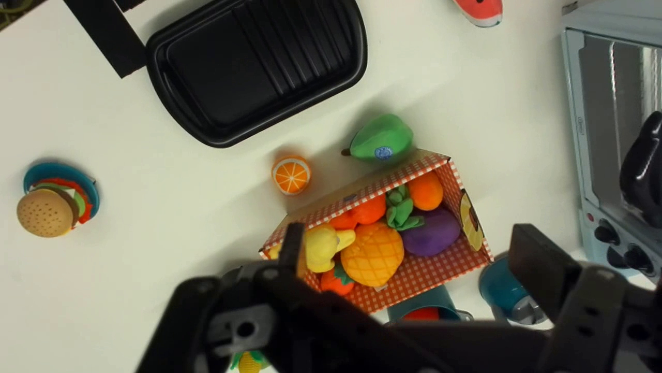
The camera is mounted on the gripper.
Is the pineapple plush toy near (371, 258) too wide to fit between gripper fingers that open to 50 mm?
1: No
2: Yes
2
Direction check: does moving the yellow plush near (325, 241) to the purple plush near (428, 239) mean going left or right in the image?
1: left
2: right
2
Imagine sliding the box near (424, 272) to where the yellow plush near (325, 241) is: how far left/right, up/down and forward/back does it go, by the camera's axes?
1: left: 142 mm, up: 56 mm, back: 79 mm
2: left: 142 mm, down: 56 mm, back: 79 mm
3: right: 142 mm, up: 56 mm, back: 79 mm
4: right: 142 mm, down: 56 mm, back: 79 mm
1
